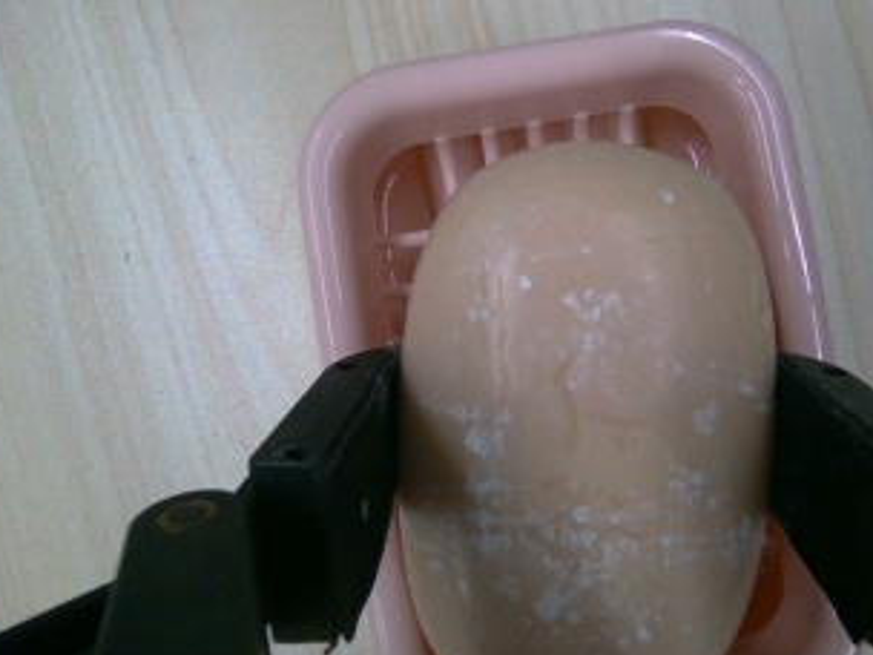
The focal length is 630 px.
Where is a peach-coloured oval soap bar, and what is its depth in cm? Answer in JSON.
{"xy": [590, 346], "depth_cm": 7.5}
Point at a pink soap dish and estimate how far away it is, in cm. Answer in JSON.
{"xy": [664, 87], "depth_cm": 10.9}
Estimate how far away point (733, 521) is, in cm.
7.9
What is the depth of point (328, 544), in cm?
6.5
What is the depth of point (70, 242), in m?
0.137
